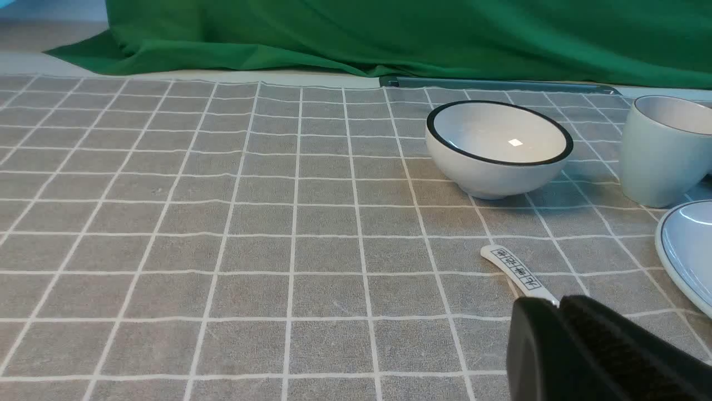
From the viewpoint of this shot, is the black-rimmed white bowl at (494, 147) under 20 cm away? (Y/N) N
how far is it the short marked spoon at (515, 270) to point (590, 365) 24.2 cm
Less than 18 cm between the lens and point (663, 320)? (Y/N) N
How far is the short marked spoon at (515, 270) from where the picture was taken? 32.4 cm
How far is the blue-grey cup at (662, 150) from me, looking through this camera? 37.9 cm
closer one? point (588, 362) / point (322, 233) Point (588, 362)
